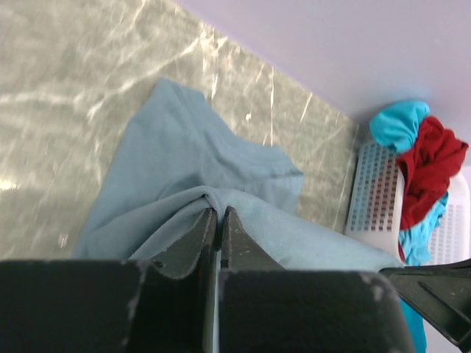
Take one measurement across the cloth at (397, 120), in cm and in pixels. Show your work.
Real size ≈ 6.5 cm
Edge pixels: (380, 112), (418, 131)
Size in the image = √((418 − 380)² + (131 − 112)²) = 42 px
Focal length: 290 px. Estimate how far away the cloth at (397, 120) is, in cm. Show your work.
Distance from the camera = focal length × real size / size in the image = 290 × 6.5 / 42 = 44.9 cm
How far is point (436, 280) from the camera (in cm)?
26.4
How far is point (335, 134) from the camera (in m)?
0.51
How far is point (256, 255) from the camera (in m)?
0.08
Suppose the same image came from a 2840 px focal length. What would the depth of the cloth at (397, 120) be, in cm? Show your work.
Distance from the camera = focal length × real size / size in the image = 2840 × 6.5 / 42 = 439.5 cm
